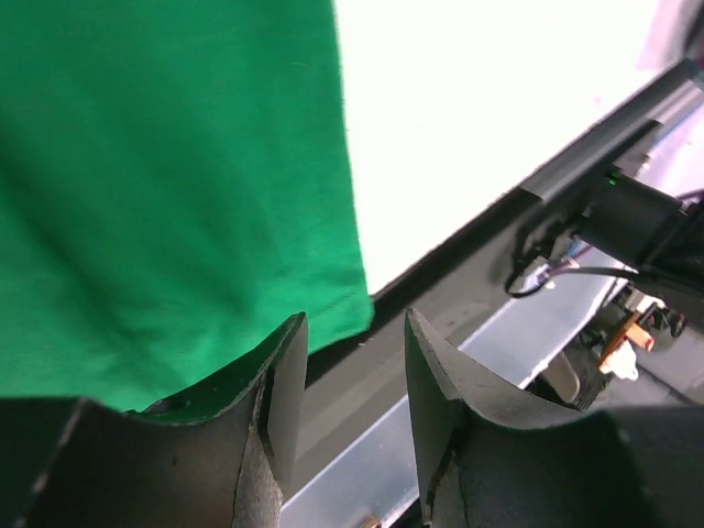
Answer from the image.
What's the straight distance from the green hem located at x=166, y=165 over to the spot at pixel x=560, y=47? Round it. 20 centimeters
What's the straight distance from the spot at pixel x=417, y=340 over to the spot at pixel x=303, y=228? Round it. 7 centimeters
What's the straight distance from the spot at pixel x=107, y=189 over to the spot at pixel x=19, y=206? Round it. 2 centimeters
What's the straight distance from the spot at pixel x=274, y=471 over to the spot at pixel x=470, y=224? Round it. 21 centimeters
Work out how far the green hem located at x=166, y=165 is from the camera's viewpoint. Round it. 11 centimeters
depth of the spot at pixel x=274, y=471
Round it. 9 centimeters
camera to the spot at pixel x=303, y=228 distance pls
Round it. 16 centimeters
